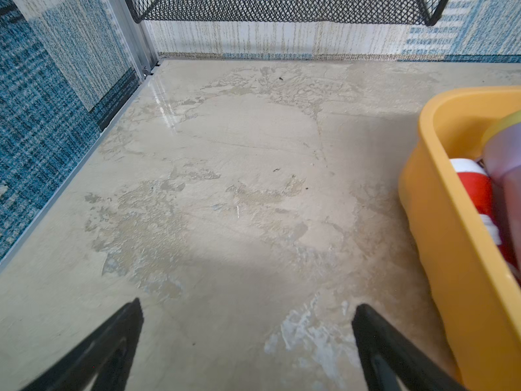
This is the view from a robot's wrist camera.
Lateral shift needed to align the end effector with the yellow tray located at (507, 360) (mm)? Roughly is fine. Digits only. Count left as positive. -98
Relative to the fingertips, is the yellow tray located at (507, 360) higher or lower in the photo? lower
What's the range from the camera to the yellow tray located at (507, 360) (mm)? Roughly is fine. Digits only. 84
